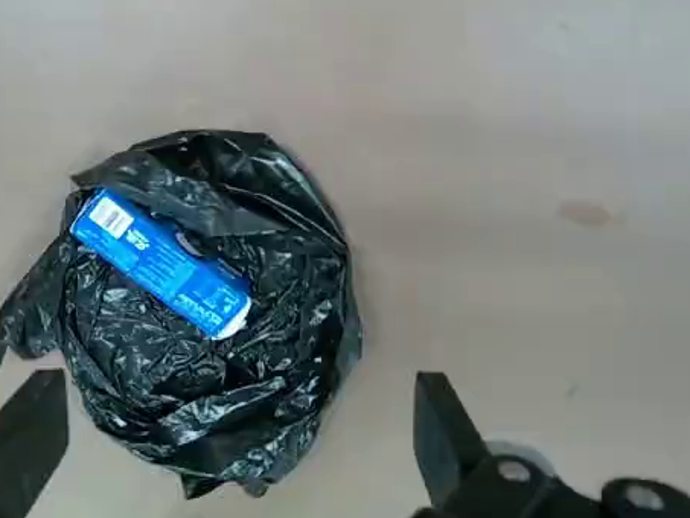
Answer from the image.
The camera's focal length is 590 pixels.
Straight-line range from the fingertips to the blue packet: 42 cm.
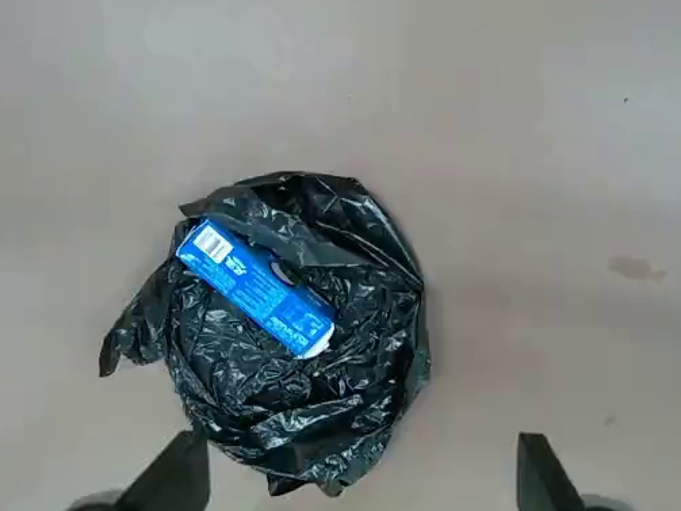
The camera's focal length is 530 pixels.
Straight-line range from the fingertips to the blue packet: 43 cm.
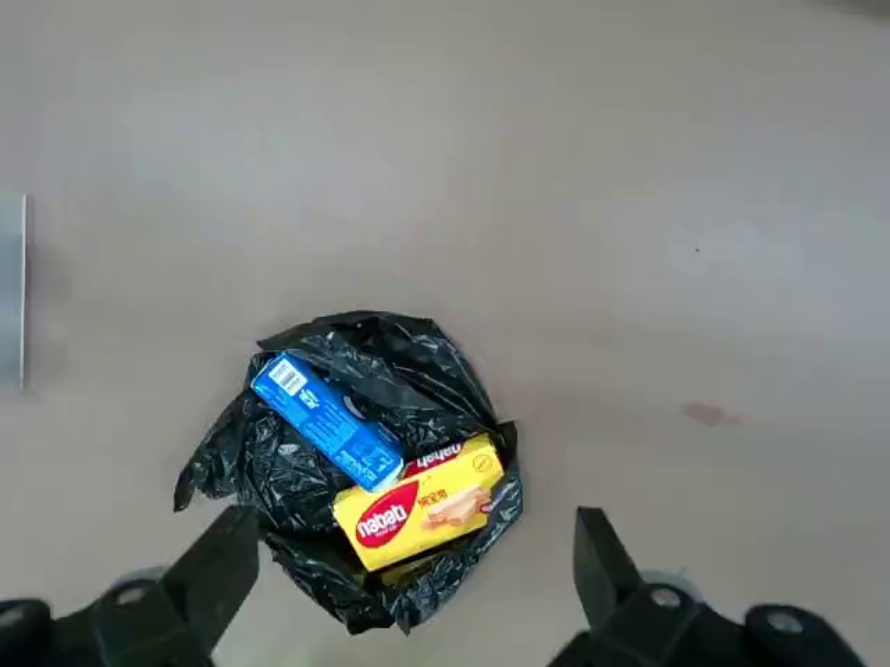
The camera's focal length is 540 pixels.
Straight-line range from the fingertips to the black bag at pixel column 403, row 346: 44 cm.
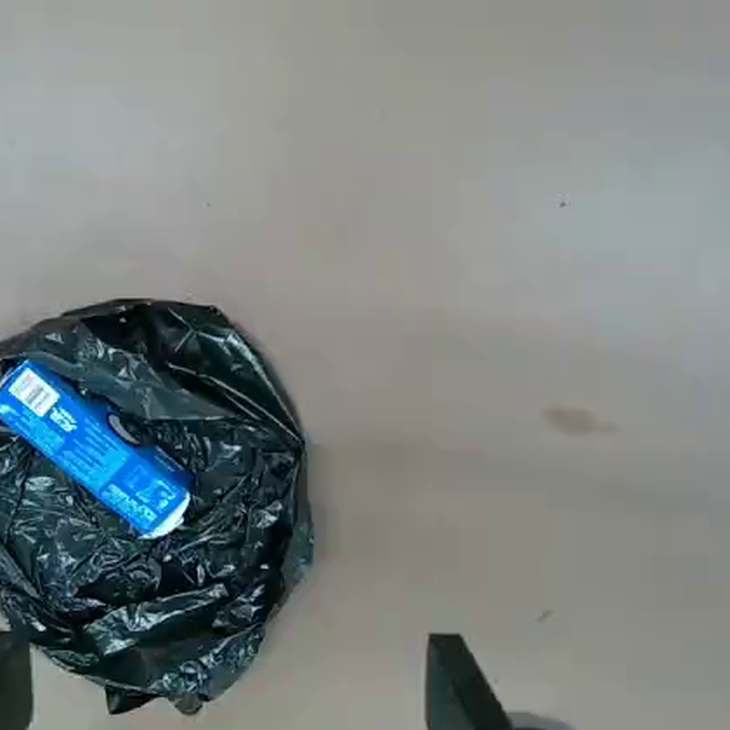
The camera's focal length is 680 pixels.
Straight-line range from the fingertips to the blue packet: 43 cm.
